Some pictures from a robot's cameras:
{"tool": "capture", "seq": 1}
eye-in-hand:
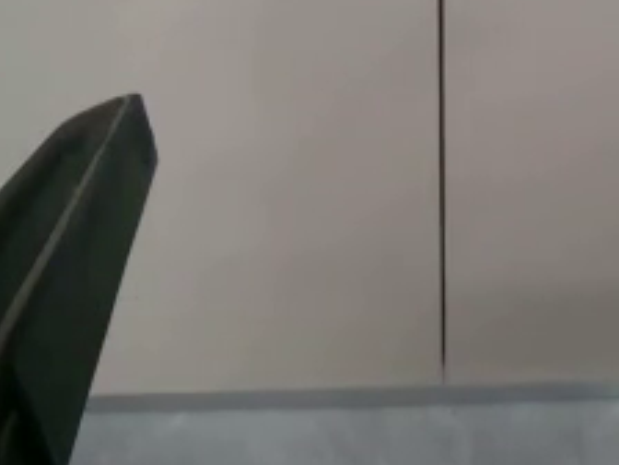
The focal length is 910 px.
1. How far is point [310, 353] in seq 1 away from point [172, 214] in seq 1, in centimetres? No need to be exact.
15 centimetres
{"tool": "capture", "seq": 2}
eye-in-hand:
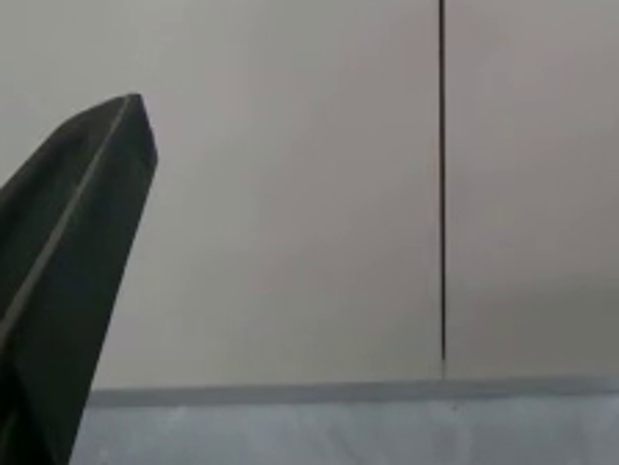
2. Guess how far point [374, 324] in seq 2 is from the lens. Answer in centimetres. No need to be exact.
59 centimetres
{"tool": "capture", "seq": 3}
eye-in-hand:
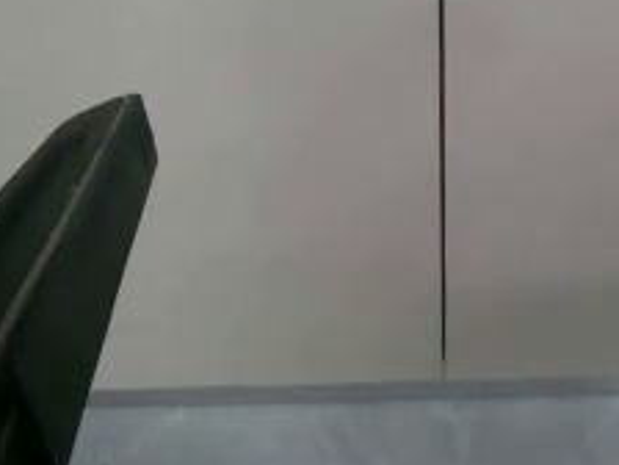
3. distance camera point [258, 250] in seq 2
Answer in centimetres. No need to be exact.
54 centimetres
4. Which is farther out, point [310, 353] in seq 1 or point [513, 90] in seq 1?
Point [310, 353] in seq 1
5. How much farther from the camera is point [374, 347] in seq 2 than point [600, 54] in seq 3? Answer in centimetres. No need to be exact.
19 centimetres
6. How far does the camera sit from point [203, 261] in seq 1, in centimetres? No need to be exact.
55 centimetres
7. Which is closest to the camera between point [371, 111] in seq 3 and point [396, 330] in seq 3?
Point [371, 111] in seq 3
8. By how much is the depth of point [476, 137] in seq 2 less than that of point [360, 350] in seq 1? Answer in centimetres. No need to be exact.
14 centimetres
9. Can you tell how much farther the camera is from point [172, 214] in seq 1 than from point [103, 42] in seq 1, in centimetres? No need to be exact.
8 centimetres
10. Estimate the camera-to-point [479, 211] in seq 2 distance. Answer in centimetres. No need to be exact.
50 centimetres
